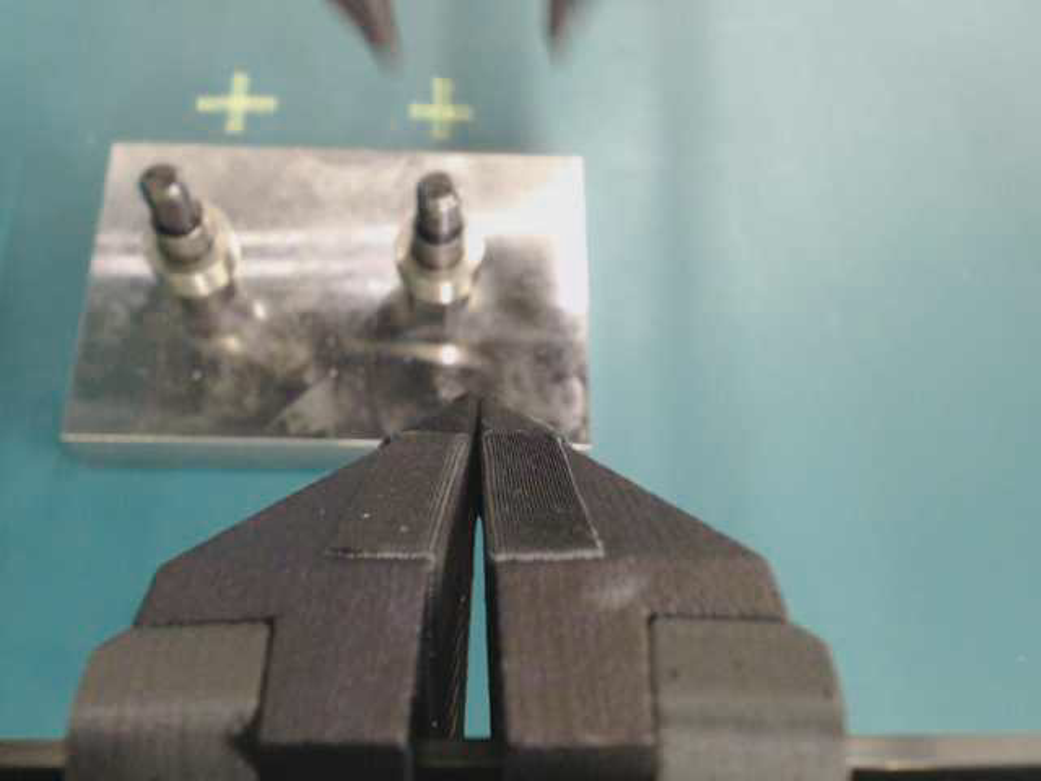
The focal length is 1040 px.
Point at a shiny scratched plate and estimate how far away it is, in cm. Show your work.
Position in the image: (316, 362)
Edges: (87, 301), (586, 316)
Size in pixels = √((586 − 87)² + (316 − 301)²) = 499 px
True size ≈ 14.8 cm
Depth = focal length × true size / size in pixels = 1040 × 14.8 / 499 = 30.8 cm
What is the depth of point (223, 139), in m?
0.355
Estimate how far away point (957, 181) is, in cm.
36.4
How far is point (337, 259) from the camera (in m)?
0.314
